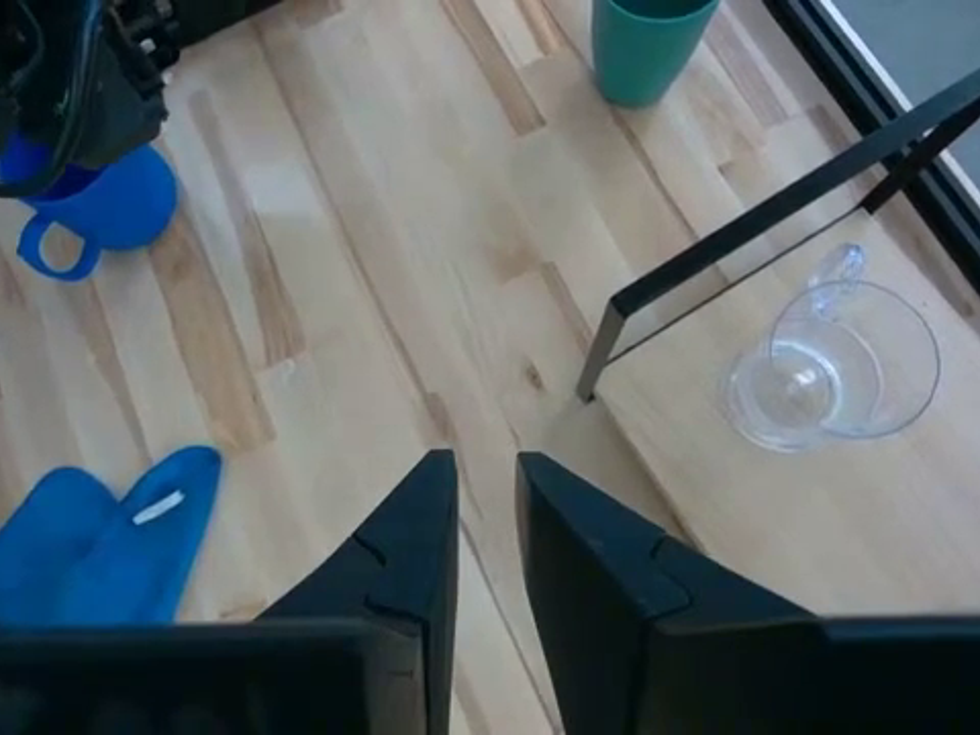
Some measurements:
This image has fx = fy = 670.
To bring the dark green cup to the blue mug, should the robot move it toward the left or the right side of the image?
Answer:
left
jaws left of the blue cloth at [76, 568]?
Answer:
nope
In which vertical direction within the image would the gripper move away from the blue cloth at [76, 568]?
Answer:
up
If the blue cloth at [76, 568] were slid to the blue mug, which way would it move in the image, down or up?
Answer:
up
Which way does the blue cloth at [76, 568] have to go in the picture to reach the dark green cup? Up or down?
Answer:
up
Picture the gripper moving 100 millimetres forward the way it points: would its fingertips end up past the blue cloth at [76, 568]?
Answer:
nope
